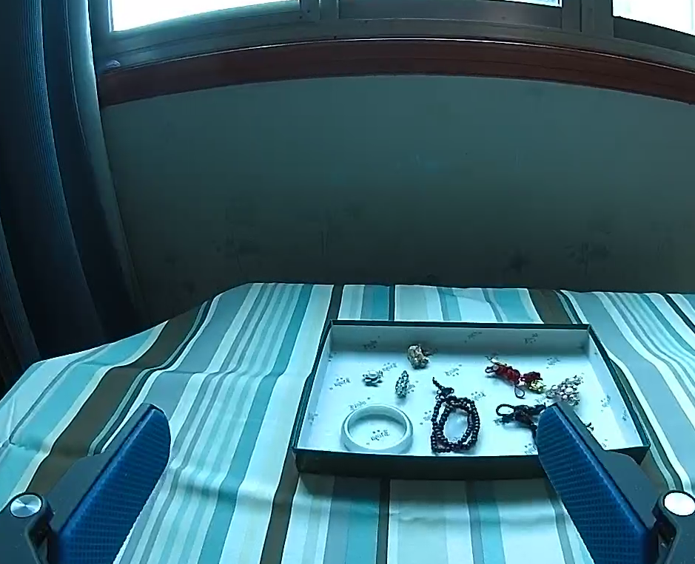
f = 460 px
> What's the distance from my viewpoint to the spot at (x=257, y=154)? Give it in cm.
87.8
> what is distance of the spot at (x=378, y=401) to the camera
Give it in cm.
47.2
> Say how far the spot at (x=257, y=154) is from the spot at (x=86, y=418). Give it in cm.
60.9
> What distance is the spot at (x=158, y=207) from the camera at? Give it in cm.
94.5
> Which one's nearer, the spot at (x=274, y=128) or the spot at (x=86, y=418)?
spot at (x=86, y=418)
> What distance separates the spot at (x=363, y=120) from the camera? Give it in cm.
82.9
